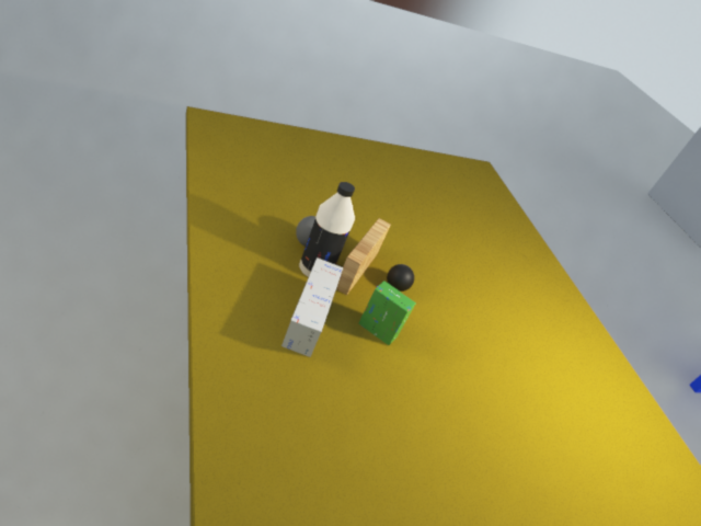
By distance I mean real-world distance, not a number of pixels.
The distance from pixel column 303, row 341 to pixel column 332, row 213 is 24.0 cm.
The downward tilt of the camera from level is 38°.
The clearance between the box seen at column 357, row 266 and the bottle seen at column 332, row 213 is 2.0 cm.
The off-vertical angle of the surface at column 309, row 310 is 90°.
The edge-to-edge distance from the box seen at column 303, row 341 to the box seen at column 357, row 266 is 1.3 cm.
